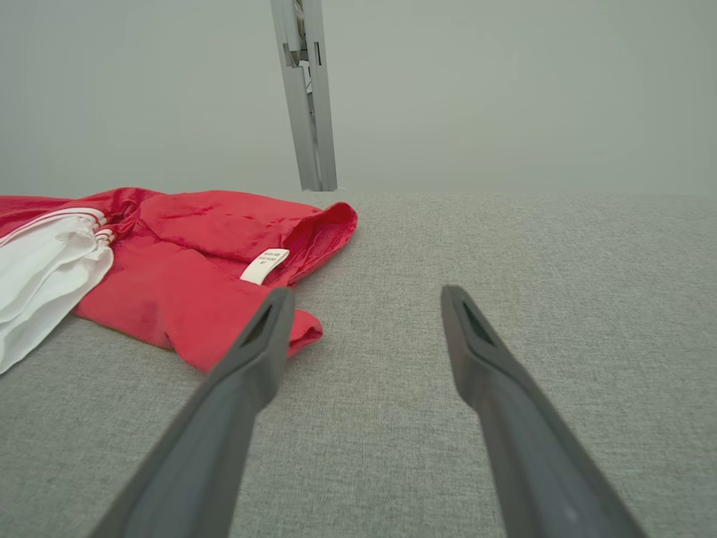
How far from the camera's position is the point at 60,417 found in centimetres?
19.6

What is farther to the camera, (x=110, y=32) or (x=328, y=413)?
(x=110, y=32)

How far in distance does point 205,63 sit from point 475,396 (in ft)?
2.500

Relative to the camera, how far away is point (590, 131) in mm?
645

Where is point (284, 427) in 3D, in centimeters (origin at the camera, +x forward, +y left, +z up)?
(18.5, 3.7, -8.0)

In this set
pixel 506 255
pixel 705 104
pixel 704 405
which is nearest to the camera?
pixel 704 405

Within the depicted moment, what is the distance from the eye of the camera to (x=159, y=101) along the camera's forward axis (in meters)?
0.702

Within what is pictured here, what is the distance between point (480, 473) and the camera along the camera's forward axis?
6.47 inches

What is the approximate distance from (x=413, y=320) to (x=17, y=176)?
107.3 centimetres

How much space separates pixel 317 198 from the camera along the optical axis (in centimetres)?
41.3

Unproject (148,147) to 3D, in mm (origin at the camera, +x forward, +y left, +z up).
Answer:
(759, 442, 256)

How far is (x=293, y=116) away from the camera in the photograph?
2.268 feet

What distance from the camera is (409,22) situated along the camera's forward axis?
1.919ft

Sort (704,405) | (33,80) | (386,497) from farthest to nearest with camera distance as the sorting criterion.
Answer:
(33,80)
(704,405)
(386,497)

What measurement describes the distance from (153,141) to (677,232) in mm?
863

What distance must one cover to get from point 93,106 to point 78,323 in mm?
687

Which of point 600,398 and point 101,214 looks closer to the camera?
point 600,398

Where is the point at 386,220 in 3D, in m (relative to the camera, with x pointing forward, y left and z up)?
(0.356, -0.027, 0.046)

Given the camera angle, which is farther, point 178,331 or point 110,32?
point 110,32

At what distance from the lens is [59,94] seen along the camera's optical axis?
2.339ft

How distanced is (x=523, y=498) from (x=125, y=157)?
0.935 m

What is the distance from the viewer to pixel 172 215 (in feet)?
1.069

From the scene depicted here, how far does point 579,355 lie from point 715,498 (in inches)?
3.24
